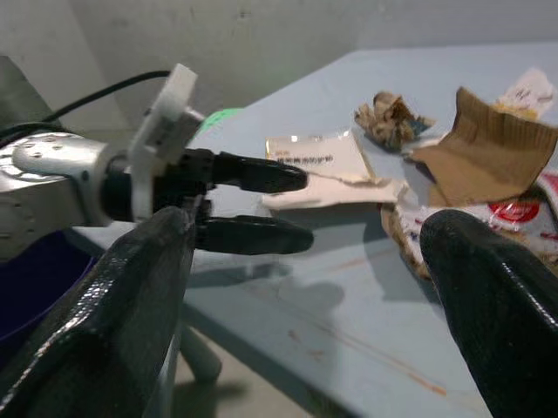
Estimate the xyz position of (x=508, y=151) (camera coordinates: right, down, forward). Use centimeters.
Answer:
(18.9, -4.5, 28.7)

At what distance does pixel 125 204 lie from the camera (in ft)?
0.761

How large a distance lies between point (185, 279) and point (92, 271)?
3.3 centimetres

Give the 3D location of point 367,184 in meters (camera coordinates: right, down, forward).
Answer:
(0.084, -0.020, 0.330)

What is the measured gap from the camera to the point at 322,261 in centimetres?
26.8

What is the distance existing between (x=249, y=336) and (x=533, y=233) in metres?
0.207

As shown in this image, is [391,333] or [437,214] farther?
[391,333]

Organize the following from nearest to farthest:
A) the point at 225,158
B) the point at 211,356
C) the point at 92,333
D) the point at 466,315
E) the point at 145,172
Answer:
1. the point at 92,333
2. the point at 466,315
3. the point at 145,172
4. the point at 225,158
5. the point at 211,356

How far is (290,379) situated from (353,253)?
10.2 centimetres

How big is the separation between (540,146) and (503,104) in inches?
4.41

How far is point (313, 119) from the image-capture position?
1.710 feet

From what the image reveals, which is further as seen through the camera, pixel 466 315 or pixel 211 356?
pixel 211 356

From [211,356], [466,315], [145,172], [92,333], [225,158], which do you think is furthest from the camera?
[211,356]

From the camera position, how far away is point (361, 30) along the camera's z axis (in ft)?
2.833

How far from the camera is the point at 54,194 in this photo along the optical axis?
219 millimetres

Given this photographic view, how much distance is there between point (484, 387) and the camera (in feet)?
0.237

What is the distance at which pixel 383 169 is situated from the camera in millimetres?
364

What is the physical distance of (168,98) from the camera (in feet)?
0.594

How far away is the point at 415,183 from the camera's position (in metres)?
0.333

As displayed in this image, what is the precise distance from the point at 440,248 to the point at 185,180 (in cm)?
17.7

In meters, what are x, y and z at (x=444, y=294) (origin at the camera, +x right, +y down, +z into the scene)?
(0.042, 0.022, 0.088)

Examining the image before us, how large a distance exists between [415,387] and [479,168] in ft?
0.639

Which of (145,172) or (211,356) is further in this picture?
(211,356)
